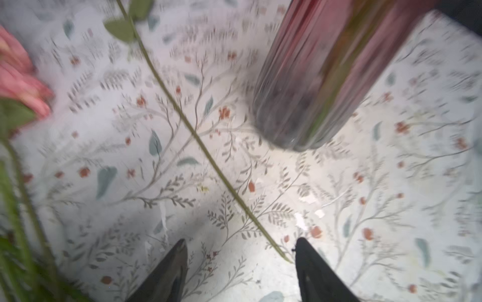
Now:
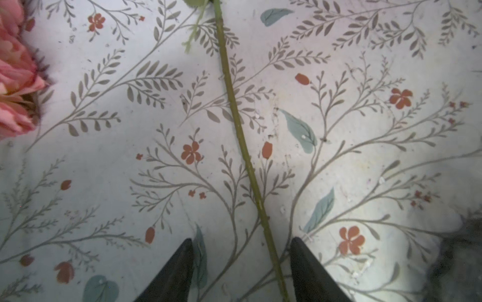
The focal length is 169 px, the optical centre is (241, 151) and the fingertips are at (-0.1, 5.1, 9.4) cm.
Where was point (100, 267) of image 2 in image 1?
[103, 163]
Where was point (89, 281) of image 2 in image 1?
[99, 171]
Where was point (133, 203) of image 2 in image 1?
[115, 130]
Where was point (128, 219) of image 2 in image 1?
[115, 137]
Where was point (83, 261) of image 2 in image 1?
[93, 164]
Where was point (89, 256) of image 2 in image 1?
[97, 160]
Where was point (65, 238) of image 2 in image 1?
[80, 157]
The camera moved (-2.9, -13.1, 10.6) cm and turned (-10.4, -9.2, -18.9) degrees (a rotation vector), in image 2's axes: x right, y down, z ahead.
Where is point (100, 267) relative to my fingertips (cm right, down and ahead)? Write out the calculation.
In image 1: (103, 163)
Lens distortion: small
With the camera's turn undone = (103, 163) rotated by (10.4, 9.2, 18.9) degrees = (148, 95)
Parallax in y = 95 - 267 = -172 px
Pixels from centre = 95 - 151 = -56 px
Depth = (focal length * move down - pixels from centre * move ahead) / parallax = (169 * (-13.1) - (-56) * 10.6) / (-172) = (-2213.9 - (-593.6)) / (-172) = -1620.3 / (-172) = 9.4 cm
Right of the camera: about -7.9 cm
Down from the camera: about 6.0 cm
Offset = (right, down, depth) - fingertips = (-7.9, 6.0, 9.4) - (-0.1, 5.1, 9.4) = (-7.8, 0.9, 0.0) cm
Between the fingers? no
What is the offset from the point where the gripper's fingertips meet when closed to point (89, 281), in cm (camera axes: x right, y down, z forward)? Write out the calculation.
In image 1: (99, 171)
Lens distortion: small
With the camera's turn undone = (99, 171) rotated by (10.4, 9.2, 18.9) degrees = (144, 102)
Parallax in y = 102 - 281 = -179 px
Pixels from centre = 102 - 151 = -49 px
Depth = (focal length * move down - pixels from centre * move ahead) / parallax = (169 * (-13.1) - (-49) * 10.6) / (-179) = (-2213.9 - (-519.4)) / (-179) = -1694.5 / (-179) = 9.5 cm
Right of the camera: about -8.6 cm
Down from the camera: about 6.8 cm
Offset = (right, down, depth) - fingertips = (-8.6, 6.8, 9.5) - (-0.1, 5.1, 9.4) = (-8.5, 1.7, 0.1) cm
Between the fingers? no
